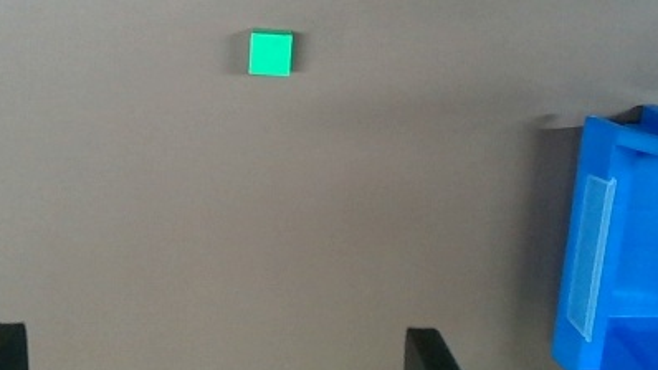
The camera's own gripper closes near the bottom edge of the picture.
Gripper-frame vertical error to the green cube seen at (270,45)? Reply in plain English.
It's 9.7 centimeters up.
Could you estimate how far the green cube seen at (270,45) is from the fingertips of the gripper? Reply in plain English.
I'd put it at 40.3 centimeters.
